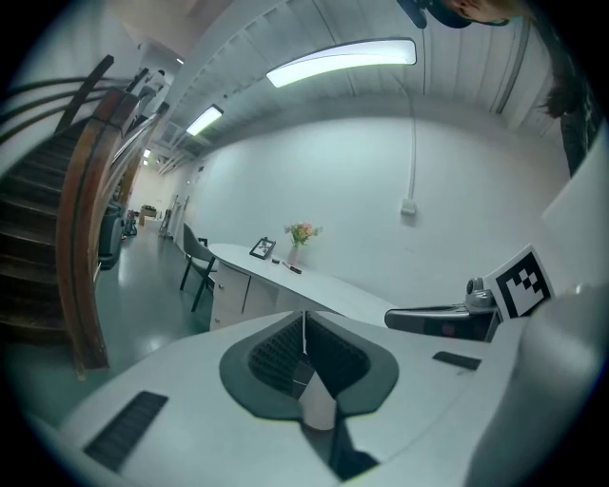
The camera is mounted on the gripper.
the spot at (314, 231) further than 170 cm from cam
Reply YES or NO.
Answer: NO
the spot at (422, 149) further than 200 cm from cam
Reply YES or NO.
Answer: NO
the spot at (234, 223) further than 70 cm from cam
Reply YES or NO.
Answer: YES
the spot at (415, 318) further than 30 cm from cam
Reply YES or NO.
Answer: NO
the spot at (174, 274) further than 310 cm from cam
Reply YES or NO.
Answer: NO
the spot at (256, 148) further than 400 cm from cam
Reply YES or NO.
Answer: NO
